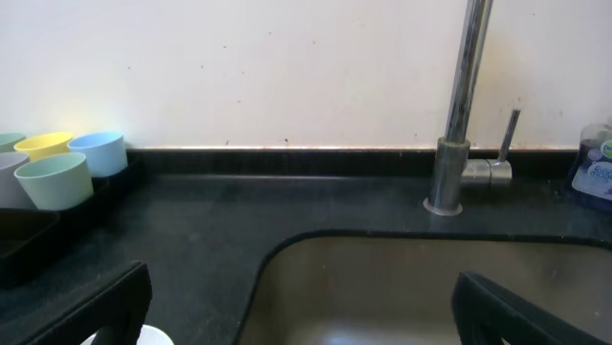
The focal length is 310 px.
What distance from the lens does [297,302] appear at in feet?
0.961

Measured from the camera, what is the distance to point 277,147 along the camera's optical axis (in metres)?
0.506

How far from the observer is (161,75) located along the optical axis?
18.70 inches

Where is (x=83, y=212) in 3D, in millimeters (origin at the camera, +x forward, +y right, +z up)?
(394, -280, -47)

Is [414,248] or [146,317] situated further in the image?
[414,248]

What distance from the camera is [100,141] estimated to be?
50.4 cm

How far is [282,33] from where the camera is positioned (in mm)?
430

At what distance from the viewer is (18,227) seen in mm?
389

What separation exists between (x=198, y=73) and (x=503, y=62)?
433mm

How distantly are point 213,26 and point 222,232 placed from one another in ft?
0.930

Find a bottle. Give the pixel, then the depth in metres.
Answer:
(596, 165), 0.387 metres

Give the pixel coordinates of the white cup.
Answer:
(156, 337)

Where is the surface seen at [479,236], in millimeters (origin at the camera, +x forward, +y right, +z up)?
(359, 202, -70)

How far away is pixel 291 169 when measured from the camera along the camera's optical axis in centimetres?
50.7

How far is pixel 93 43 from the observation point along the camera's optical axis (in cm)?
46.3

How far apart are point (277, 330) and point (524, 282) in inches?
9.50

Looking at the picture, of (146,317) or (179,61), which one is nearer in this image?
(146,317)

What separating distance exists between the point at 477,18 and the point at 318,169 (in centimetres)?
28.3

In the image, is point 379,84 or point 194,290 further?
point 379,84
